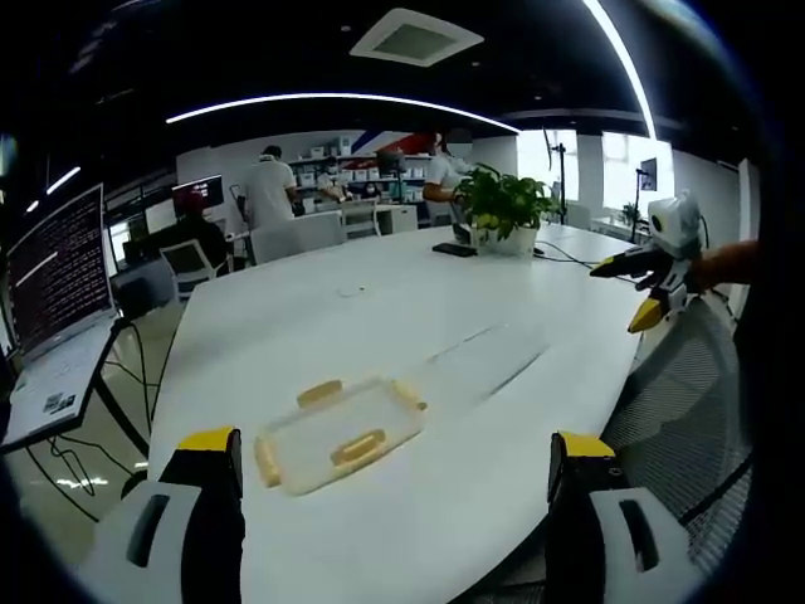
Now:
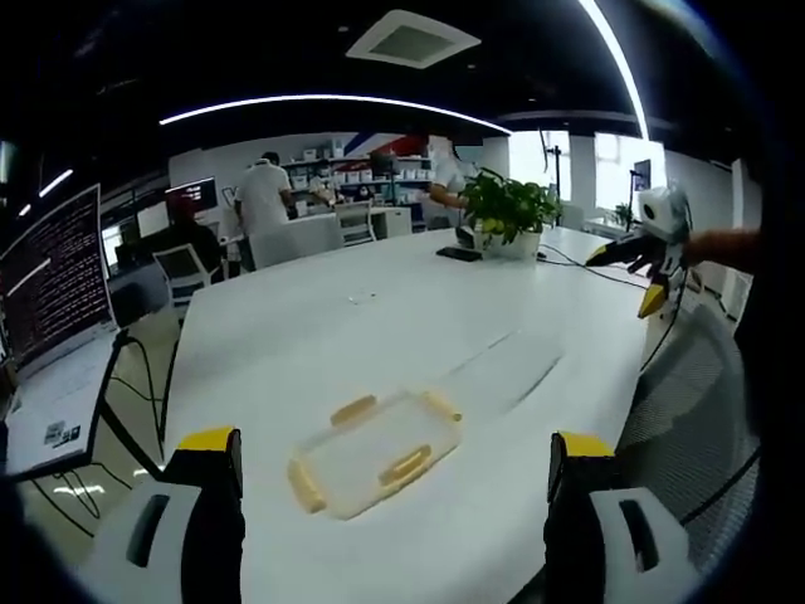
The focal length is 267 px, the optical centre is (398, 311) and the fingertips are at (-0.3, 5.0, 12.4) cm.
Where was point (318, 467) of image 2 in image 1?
[280, 445]
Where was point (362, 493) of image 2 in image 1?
[318, 472]
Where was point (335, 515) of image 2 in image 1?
[289, 491]
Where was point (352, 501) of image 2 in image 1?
[308, 479]
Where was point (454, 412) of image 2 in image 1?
[419, 400]
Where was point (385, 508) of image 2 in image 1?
[340, 488]
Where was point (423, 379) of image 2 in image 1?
[399, 367]
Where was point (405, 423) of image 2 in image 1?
[370, 409]
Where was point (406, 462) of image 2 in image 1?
[356, 444]
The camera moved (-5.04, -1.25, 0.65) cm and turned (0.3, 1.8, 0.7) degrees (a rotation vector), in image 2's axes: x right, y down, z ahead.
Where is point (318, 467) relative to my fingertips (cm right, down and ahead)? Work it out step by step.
Same point in image 1: (280, 445)
Lens distortion: too large to triangulate
Depth ≈ 24.4 cm
Right of the camera ≈ -8.6 cm
Down from the camera ≈ 16.8 cm
Offset = (right, down, depth) - fingertips = (-8.6, 16.8, 24.4) - (-0.3, 5.0, 12.4) = (-8.3, 11.8, 12.0) cm
Between the fingers? no
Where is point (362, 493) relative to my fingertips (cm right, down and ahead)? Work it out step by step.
Same point in image 1: (318, 472)
Lens distortion: too large to triangulate
Depth ≈ 21.5 cm
Right of the camera ≈ -3.5 cm
Down from the camera ≈ 17.8 cm
Offset = (right, down, depth) - fingertips = (-3.5, 17.8, 21.5) - (-0.3, 5.0, 12.4) = (-3.2, 12.8, 9.1) cm
Between the fingers? no
